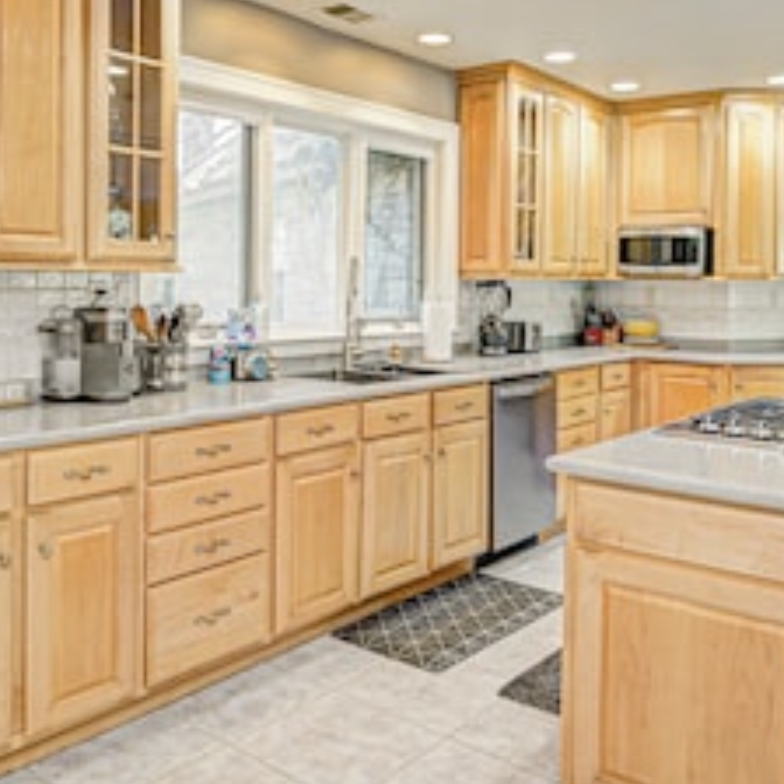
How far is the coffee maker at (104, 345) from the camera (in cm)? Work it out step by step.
Opposite edges: (104, 300), (110, 402)
Actual span ≈ 33.6 cm
Span in the image = √((110 − 104)² + (402 − 300)²) = 102 px
Focal length ≈ 940 px
Depth = focal length × actual span ÷ span in the image = 940 × 33.6 ÷ 102 = 309.6 cm
